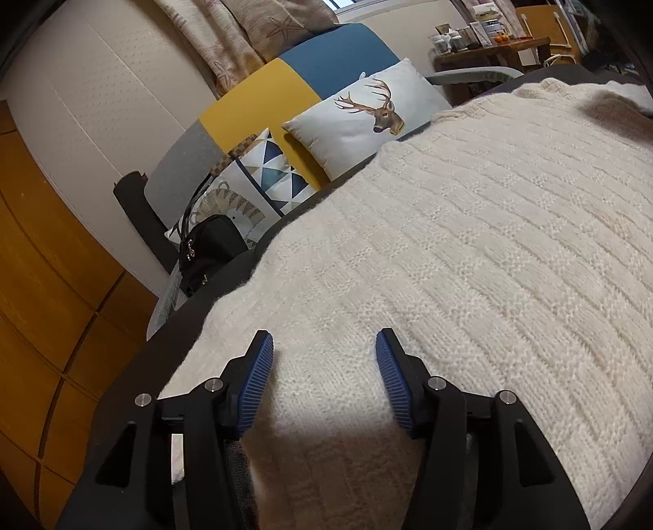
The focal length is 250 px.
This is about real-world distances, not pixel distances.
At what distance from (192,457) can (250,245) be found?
0.75m

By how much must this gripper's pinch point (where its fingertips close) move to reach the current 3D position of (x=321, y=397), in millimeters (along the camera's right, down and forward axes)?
(0, 30, -8)

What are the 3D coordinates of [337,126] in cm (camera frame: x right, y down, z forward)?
(4.9, -44.4, 66.0)

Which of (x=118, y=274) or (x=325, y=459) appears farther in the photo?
(x=118, y=274)

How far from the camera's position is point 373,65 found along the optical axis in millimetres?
699

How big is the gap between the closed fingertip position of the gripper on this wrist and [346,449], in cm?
5.9

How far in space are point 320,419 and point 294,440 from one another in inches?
0.74

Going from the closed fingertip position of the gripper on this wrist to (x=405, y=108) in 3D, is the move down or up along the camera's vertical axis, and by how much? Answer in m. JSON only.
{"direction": "up", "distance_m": 0.558}

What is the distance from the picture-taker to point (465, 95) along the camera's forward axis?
951 mm

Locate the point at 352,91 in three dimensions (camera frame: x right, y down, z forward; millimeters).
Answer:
(98, -588, 649)

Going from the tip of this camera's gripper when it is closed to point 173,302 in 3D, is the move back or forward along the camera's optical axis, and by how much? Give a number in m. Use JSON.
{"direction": "forward", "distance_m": 0.587}

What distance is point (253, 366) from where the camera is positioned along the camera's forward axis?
9.9 cm

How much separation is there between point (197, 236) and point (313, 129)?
0.48m

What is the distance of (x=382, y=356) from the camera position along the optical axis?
115 millimetres

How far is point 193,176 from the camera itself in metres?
0.78

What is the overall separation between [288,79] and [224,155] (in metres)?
0.36

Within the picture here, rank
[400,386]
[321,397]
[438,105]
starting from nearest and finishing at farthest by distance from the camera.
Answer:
[400,386] < [321,397] < [438,105]

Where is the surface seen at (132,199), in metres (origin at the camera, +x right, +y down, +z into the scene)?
(-0.804, -0.317, 0.814)

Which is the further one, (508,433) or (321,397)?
(321,397)

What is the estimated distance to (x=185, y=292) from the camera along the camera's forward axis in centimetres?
78.2

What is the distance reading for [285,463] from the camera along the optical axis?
101mm

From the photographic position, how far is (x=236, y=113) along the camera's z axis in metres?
0.72

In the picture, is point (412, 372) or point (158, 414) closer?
point (158, 414)

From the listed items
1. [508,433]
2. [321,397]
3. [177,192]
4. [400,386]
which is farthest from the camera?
[177,192]

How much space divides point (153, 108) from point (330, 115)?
0.85 meters

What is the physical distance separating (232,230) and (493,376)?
691mm

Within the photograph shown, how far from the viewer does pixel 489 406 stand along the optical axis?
0.07 m
